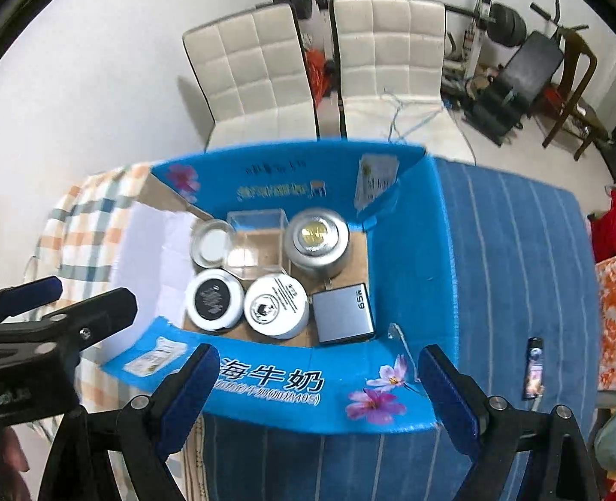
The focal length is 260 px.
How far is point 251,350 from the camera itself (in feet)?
0.879

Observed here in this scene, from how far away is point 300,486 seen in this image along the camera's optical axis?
0.709 ft

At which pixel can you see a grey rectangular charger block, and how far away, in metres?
(344, 314), 0.253 metres

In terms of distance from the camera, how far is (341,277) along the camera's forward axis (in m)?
0.299

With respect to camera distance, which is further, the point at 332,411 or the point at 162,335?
the point at 162,335

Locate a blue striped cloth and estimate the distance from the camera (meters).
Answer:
[512, 248], 0.283 meters

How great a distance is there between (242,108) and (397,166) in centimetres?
87.3

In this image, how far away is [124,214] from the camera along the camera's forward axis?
408mm

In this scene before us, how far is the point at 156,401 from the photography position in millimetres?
66

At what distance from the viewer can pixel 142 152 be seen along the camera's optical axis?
76.5 cm

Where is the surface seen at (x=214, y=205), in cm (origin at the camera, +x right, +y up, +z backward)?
(-12.1, 5.9, -32.4)

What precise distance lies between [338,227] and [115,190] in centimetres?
47.7

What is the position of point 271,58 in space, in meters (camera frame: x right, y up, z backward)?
(-0.129, 0.666, -0.731)

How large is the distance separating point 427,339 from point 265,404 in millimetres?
141

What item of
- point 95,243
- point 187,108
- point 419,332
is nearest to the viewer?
point 419,332

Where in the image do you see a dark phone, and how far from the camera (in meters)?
(533, 368), 0.214 meters

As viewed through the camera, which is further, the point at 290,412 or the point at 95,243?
the point at 95,243

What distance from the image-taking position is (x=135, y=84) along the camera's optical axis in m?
0.632

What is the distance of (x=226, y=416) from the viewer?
0.541ft

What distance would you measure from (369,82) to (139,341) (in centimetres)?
99.9
